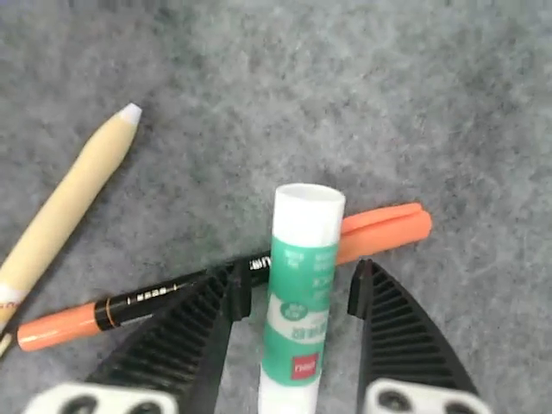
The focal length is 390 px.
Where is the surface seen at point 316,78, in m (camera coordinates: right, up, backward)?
(0.012, 0.048, -0.145)

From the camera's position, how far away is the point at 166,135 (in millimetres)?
139

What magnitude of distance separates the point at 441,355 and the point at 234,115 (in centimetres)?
10.2

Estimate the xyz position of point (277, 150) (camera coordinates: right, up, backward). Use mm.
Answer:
(-3, 21, -144)

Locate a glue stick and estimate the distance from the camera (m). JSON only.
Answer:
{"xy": [299, 302], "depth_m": 0.122}

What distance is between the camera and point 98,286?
0.455ft

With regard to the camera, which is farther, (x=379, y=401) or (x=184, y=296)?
(x=184, y=296)

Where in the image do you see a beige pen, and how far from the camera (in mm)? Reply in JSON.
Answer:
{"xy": [73, 195], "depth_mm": 128}

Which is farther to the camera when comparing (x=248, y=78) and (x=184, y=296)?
(x=248, y=78)

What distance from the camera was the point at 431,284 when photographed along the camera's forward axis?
15.4 centimetres

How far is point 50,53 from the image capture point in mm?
133

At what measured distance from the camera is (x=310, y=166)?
14.6 centimetres

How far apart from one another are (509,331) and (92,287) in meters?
0.162

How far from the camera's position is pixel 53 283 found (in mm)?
137

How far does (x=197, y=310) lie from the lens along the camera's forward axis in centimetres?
10.6

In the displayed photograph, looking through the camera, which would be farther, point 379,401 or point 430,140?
point 430,140

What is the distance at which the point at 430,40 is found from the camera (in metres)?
0.150

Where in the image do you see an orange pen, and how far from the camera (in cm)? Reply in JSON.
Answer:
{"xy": [379, 228], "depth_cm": 14.0}

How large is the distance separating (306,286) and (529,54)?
129mm

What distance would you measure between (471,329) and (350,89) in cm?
10.6
